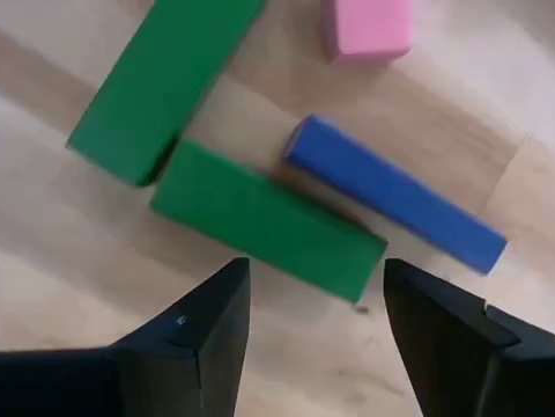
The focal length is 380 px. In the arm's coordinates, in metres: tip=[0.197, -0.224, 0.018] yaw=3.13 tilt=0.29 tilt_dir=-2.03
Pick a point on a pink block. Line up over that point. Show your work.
Pink block: at (368, 27)
Where the gripper would land: (315, 257)
Offset right in the image ≈ 0.018 m
Offset up in the image ≈ 0.077 m
Image right, in the arm's axes = (cos(yaw), sin(yaw)) = (cos(3.13), sin(3.13)) = (-1.000, 0.012)
Image up, in the arm's axes = (-sin(yaw), cos(yaw)) = (-0.012, -1.000)
Move = offset right * image right + offset up * image up = 0.018 * (-1.000, 0.012) + 0.077 * (-0.012, -1.000) = (-0.019, -0.077) m
New position = tip + move = (0.197, -0.224) + (-0.019, -0.077) = (0.178, -0.301) m
Distance to move = sqrt((-0.019)^2 + (-0.077)^2) = 0.079 m
Lined up before moving (within 0.02 m)? 0.079 >= 0.02, so no
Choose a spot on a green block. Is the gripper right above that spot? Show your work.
Green block: at (265, 220)
Where the gripper would land: (315, 257)
Offset right in the image ≈ -0.017 m
Offset up in the image ≈ 0.013 m
Image right, in the arm's axes = (cos(yaw), sin(yaw)) = (cos(3.13), sin(3.13)) = (-1.000, 0.012)
Image up, in the arm's axes = (-sin(yaw), cos(yaw)) = (-0.012, -1.000)
Move = offset right * image right + offset up * image up = -0.017 * (-1.000, 0.012) + 0.013 * (-0.012, -1.000) = (0.017, -0.013) m
New position = tip + move = (0.197, -0.224) + (0.017, -0.013) = (0.214, -0.237) m
Distance to move = sqrt(0.017^2 + (-0.013)^2) = 0.021 m
Lined up (within 0.02 m)? 0.021 >= 0.02, so no
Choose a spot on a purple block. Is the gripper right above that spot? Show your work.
Purple block: at (393, 209)
Where the gripper would land: (315, 257)
Offset right in the image ≈ 0.025 m
Offset up in the image ≈ 0.017 m
Image right, in the arm's axes = (cos(yaw), sin(yaw)) = (cos(3.13), sin(3.13)) = (-1.000, 0.012)
Image up, in the arm's axes = (-sin(yaw), cos(yaw)) = (-0.012, -1.000)
Move = offset right * image right + offset up * image up = 0.025 * (-1.000, 0.012) + 0.017 * (-0.012, -1.000) = (-0.025, -0.017) m
New position = tip + move = (0.197, -0.224) + (-0.025, -0.017) = (0.172, -0.241) m
Distance to move = sqrt((-0.025)^2 + (-0.017)^2) = 0.030 m
Lined up (within 0.02 m)? 0.030 >= 0.02, so no
